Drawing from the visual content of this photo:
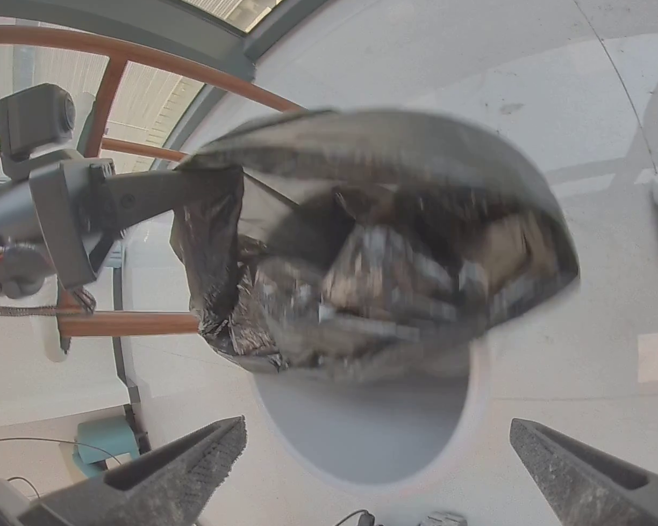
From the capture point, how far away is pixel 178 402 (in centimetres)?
122.3

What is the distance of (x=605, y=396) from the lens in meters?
0.20

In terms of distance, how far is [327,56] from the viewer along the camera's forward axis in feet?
1.89

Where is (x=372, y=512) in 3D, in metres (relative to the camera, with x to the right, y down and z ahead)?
(0.067, 0.499, 0.423)

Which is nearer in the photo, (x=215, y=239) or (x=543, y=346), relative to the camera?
(x=215, y=239)

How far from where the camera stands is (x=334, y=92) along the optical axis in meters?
0.55

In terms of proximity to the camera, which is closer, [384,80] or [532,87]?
[532,87]

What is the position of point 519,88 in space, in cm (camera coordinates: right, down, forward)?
(25.1, -25.3, 29.5)

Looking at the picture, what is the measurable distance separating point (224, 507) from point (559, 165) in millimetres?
1540

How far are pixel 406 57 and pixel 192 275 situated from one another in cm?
50.3

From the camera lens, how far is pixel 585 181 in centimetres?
23.9

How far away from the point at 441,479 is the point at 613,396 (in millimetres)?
288

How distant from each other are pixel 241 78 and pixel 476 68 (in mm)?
720

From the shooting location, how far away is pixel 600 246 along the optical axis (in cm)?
22.5

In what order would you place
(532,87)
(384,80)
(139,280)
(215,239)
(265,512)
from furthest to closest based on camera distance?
(139,280) > (265,512) > (384,80) > (532,87) > (215,239)

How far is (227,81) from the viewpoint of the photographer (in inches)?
17.12

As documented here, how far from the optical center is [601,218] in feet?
0.74

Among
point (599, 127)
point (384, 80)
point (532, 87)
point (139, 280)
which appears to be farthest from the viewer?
point (139, 280)

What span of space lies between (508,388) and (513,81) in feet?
1.41

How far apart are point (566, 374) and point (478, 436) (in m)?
0.15

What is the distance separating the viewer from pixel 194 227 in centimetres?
16.8

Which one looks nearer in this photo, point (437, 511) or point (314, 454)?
point (314, 454)

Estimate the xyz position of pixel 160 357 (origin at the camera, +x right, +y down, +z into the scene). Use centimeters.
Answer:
(-96.0, 49.7, 141.2)
